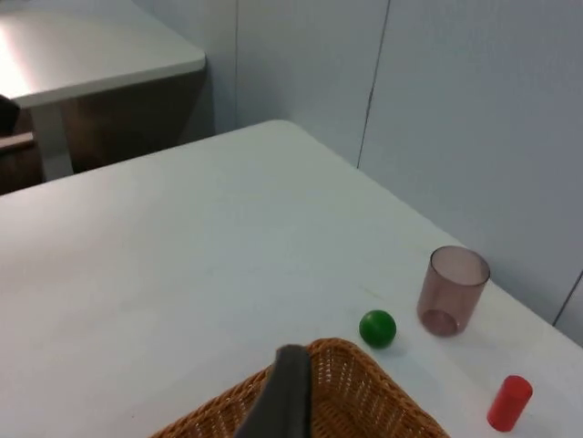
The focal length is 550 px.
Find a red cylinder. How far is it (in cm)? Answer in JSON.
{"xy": [515, 392], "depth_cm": 57.1}
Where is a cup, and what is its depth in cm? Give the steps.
Position in the image: (458, 274)
Edge pixels: (429, 331), (467, 250)
Apparent size = √((467 − 429)² + (331 − 250)²) = 89 px
Real size ≈ 11.3 cm
Distance from the camera = focal length × real size / apparent size = 550 × 11.3 / 89 = 69.8 cm
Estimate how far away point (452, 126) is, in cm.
81.5
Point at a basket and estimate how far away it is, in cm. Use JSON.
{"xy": [357, 401], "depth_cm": 58.7}
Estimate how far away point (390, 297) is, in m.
0.754
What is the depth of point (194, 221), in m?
0.842
